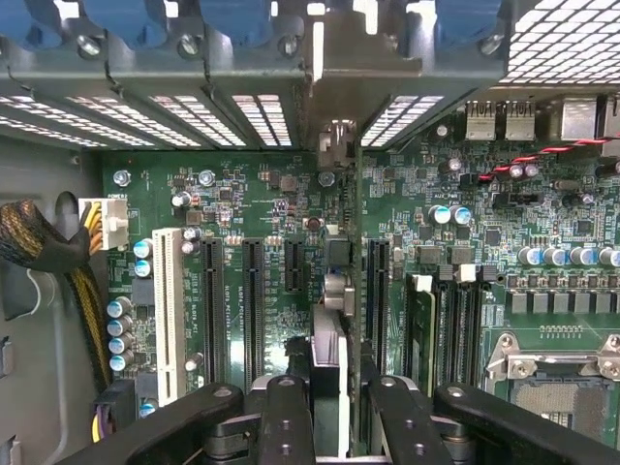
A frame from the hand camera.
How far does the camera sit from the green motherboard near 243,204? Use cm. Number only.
18.7
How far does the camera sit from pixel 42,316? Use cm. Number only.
15.5
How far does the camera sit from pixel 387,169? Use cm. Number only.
18.5
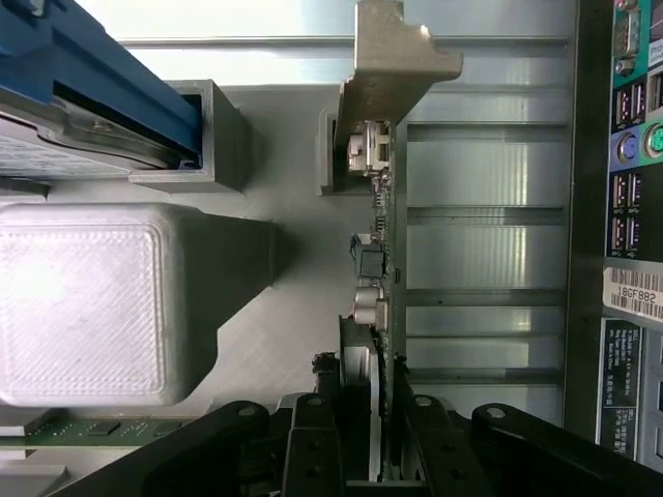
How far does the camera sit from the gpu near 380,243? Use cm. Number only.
13.3
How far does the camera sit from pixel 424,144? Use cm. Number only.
19.3
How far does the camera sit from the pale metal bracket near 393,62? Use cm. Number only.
7.0
